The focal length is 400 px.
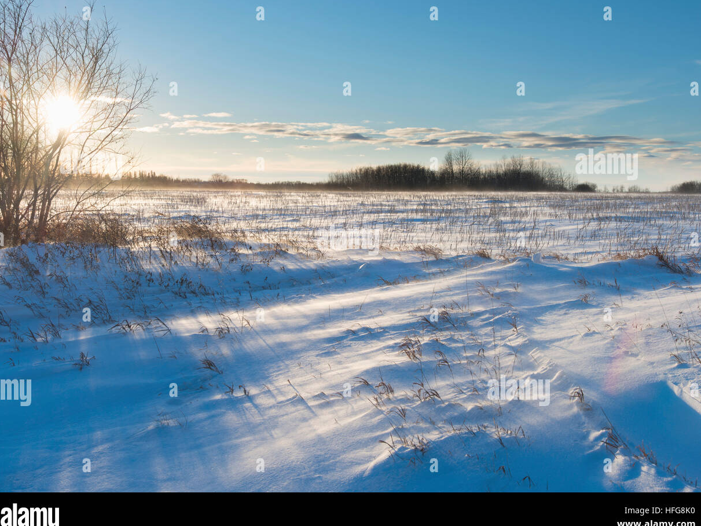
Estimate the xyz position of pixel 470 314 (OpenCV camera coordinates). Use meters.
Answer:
(1.49, 0.64, 4.95)

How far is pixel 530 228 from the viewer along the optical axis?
1399cm

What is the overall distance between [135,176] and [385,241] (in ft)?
22.7

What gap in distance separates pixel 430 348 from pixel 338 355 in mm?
956

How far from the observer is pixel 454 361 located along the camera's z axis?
3.77 metres

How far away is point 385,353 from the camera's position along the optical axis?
13.4 ft

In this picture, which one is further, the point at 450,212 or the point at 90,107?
the point at 450,212

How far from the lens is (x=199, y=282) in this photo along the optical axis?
7.28 m

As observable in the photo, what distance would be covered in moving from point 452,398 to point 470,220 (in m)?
14.2

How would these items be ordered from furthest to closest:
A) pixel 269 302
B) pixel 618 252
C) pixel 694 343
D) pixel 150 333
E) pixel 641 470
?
1. pixel 618 252
2. pixel 269 302
3. pixel 150 333
4. pixel 694 343
5. pixel 641 470

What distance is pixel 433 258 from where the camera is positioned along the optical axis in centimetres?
895

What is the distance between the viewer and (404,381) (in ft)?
11.4

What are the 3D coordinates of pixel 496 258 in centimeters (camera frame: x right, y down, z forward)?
(320, -11, 876)

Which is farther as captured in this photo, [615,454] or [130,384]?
[130,384]

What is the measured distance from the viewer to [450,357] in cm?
386

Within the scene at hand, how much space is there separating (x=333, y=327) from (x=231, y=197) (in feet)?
101

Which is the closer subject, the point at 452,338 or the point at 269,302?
the point at 452,338

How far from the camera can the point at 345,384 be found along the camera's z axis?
3503mm

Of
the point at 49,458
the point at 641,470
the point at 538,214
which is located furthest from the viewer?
the point at 538,214

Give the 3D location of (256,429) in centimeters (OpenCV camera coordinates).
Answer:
(-70, 124, 296)

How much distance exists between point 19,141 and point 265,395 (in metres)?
9.77

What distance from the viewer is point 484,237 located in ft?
39.2

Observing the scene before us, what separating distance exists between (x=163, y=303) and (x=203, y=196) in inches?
1204
